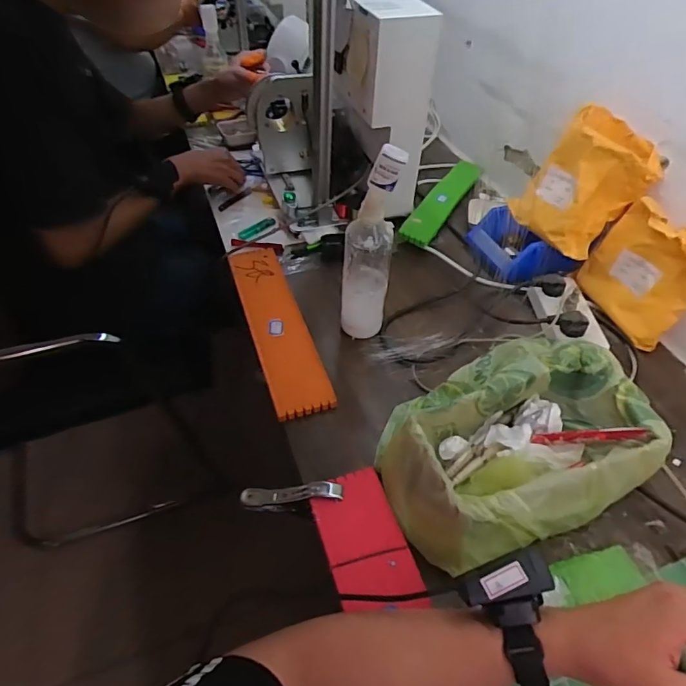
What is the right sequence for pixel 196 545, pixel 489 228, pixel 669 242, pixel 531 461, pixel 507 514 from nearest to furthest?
pixel 507 514, pixel 531 461, pixel 669 242, pixel 489 228, pixel 196 545

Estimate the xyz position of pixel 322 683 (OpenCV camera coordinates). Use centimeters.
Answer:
(-1.5, 25.5, 36.3)

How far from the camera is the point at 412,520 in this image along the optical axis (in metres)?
0.512

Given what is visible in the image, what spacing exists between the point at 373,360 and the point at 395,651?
388 millimetres

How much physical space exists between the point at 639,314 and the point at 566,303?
11.4 cm

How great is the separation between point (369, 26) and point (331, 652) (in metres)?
0.762

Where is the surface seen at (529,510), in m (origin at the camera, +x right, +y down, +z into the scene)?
(0.177, 0.159, 0.461)

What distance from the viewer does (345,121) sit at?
2.993ft

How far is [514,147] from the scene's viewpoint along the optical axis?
951mm

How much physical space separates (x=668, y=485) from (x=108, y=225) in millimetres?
880

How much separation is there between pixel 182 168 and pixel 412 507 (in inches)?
26.46

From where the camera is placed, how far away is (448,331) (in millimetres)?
722

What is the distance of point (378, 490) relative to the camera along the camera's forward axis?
541 millimetres

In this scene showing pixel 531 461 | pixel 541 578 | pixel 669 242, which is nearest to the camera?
pixel 541 578

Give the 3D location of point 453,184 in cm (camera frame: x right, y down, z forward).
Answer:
(22.7, -32.5, 99.2)

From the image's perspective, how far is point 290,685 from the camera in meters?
0.364

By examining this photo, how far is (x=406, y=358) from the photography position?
0.707m

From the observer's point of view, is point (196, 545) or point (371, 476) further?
point (196, 545)

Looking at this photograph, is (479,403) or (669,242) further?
(669,242)

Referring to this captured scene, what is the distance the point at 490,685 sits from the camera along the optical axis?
1.223 feet

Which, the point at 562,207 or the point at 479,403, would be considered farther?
the point at 562,207

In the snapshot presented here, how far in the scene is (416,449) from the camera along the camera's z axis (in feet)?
1.652

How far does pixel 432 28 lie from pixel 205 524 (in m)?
1.195
